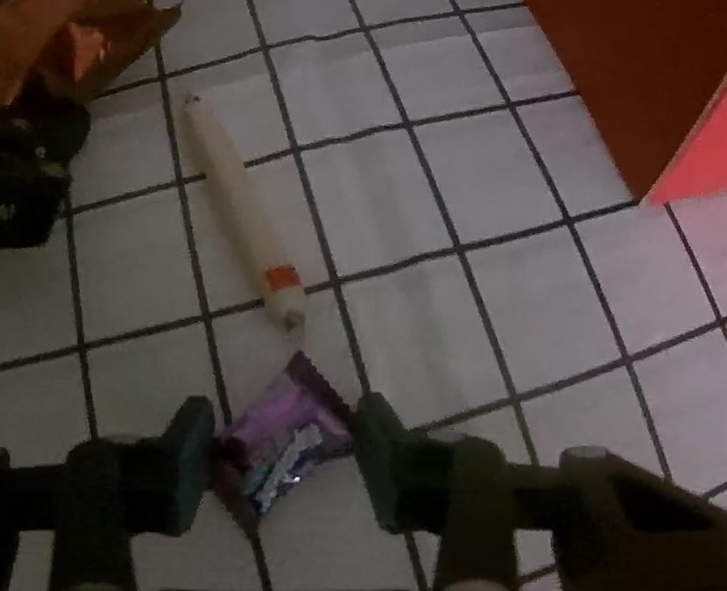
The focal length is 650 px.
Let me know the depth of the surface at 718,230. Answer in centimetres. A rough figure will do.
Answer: 20 centimetres
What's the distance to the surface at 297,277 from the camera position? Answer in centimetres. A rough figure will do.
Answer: 18 centimetres
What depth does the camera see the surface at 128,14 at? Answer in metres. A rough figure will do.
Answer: 0.19 metres
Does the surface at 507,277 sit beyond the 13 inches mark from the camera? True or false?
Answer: False
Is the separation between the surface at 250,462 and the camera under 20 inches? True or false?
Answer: True
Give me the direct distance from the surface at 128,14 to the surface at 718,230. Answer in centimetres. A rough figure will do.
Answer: 21 centimetres
